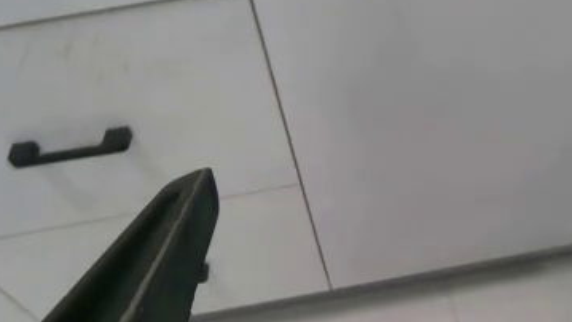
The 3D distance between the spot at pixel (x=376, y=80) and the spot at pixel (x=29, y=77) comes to twenty-seven centimetres.
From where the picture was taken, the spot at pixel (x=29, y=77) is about forty-four centimetres away.
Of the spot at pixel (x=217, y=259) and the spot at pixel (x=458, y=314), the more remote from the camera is the spot at pixel (x=458, y=314).
